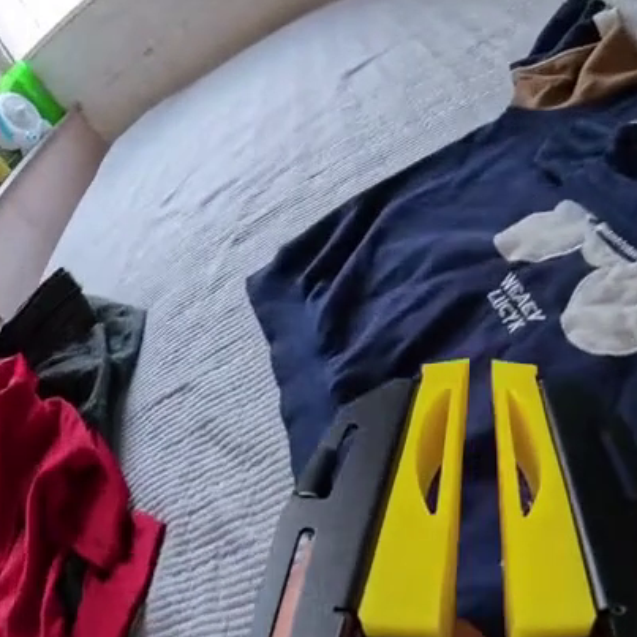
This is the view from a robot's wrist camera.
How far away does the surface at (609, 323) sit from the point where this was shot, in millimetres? Depth: 256 mm.
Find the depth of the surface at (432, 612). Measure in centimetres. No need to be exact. The surface at (432, 612) sits about 6 cm away.
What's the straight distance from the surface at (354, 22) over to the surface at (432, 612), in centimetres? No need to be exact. Roughly 145 cm.
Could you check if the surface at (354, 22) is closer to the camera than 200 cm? yes
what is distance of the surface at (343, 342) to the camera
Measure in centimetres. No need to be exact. Around 38 cm.
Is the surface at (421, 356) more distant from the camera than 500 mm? no
